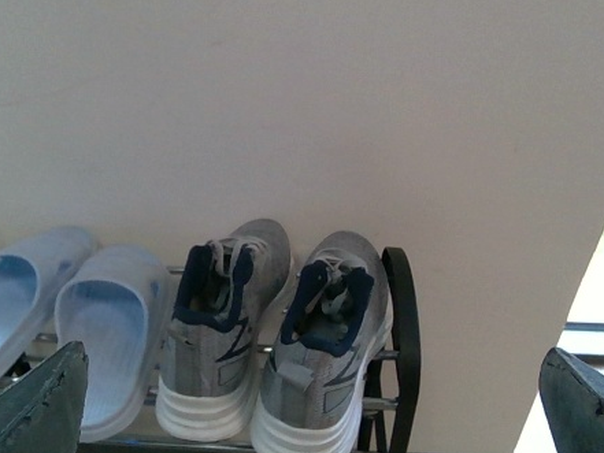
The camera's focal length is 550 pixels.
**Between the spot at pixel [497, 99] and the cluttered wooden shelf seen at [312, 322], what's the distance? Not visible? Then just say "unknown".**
unknown

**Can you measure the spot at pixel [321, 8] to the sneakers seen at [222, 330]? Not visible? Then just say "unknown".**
approximately 310 mm

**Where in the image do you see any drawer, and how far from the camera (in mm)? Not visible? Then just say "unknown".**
unknown

